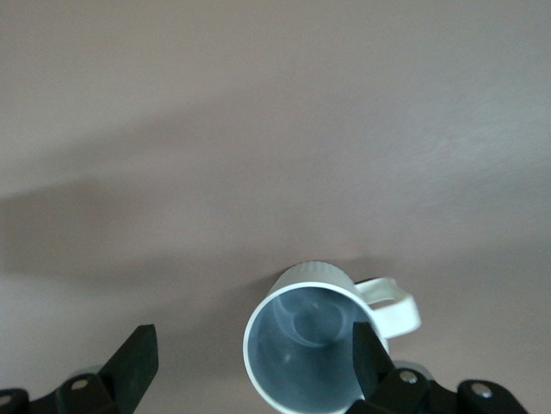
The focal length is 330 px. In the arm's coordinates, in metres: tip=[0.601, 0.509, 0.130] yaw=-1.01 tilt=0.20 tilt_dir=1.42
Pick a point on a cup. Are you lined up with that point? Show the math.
Cup: pixel (297, 341)
Where the gripper would land: (269, 306)
Gap right in the image ~ 0.011 m
Gap up in the image ~ -0.046 m
Image right, in the arm's axes = (cos(yaw), sin(yaw)) = (cos(-1.01), sin(-1.01)) = (0.532, -0.847)
Image up, in the arm's axes = (-sin(yaw), cos(yaw)) = (0.847, 0.532)
Move = gap right * image right + gap up * image up = 0.011 * (0.532, -0.847) + (-0.046) * (0.847, 0.532) = (-0.033, -0.034) m
New position = tip + move = (0.601, 0.509) + (-0.033, -0.034) = (0.568, 0.475) m
Length of the move = sqrt((-0.033)**2 + (-0.034)**2) = 0.047 m
Lined up (within 0.02 m)? 0.047 >= 0.02, so no
